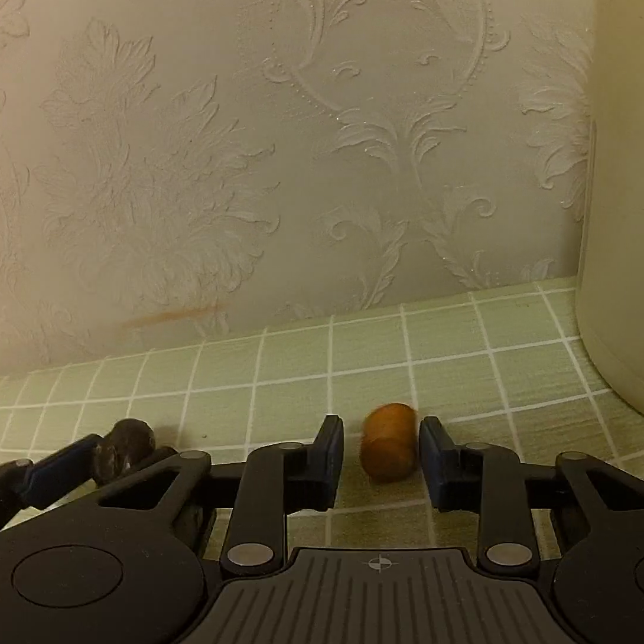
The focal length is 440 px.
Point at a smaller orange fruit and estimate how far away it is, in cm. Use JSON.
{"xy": [388, 449], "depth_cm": 14.1}
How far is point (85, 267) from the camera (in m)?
0.22
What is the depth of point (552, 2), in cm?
14.8
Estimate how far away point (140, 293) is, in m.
0.24
